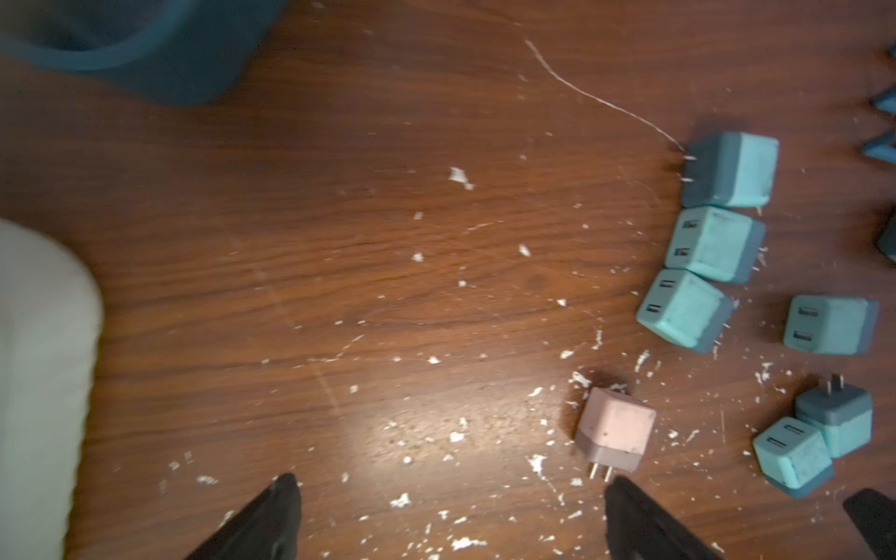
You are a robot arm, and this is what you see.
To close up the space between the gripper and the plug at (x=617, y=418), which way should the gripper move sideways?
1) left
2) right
2)
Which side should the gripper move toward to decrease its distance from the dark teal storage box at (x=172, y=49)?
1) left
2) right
1)
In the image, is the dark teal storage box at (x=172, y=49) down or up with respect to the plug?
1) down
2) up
2)
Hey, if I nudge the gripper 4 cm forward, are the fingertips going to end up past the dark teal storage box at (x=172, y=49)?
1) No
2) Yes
1)
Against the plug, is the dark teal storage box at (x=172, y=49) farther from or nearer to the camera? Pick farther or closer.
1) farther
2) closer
2)
